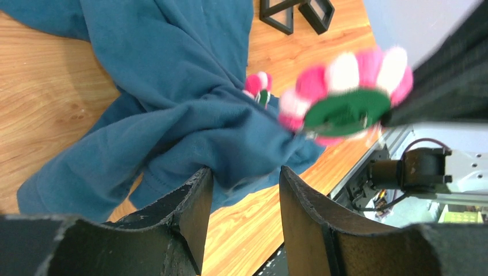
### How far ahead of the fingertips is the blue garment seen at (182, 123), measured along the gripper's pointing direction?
2.4 cm

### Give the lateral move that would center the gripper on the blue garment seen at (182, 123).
4.0 cm to the left

